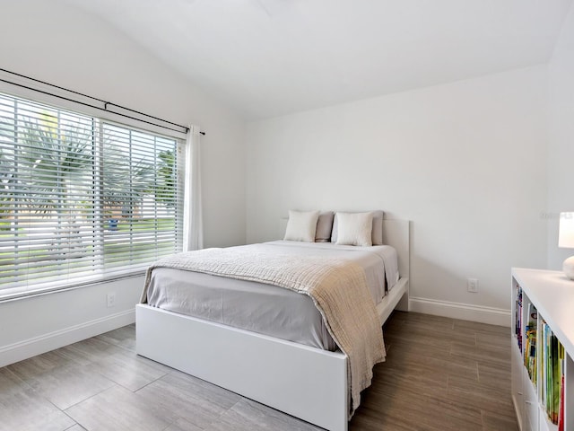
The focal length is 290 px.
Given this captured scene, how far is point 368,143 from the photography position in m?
3.25

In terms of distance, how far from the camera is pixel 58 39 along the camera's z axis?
2230mm

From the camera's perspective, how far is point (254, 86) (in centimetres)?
330

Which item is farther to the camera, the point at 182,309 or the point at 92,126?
the point at 92,126

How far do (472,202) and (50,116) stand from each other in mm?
3630

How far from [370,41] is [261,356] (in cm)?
253

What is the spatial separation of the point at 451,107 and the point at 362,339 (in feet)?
8.06

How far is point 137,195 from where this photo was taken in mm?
2805

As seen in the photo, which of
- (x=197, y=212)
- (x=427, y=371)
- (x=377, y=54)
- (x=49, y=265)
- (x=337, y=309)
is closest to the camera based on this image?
(x=337, y=309)

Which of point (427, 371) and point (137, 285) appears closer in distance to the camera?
point (427, 371)

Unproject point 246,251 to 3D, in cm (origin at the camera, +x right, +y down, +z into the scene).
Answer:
(-32, 29, 228)

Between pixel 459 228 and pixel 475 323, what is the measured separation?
34.5 inches

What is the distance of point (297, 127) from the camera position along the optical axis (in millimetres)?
3729

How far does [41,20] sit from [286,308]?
2.71 metres

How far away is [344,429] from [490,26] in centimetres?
279

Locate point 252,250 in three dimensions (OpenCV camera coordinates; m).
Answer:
(-0.28, 0.29, 2.37)

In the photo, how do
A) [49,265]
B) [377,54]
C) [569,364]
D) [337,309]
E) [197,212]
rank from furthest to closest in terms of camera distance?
[197,212] → [377,54] → [49,265] → [337,309] → [569,364]

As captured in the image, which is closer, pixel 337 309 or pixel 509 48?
pixel 337 309

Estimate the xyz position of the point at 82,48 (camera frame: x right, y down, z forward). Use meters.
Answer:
(-1.67, -1.36, 2.37)

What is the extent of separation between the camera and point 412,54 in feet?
8.26

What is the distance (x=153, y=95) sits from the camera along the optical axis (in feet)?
9.56

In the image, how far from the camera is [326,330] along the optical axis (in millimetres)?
1371

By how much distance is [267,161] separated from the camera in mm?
3971
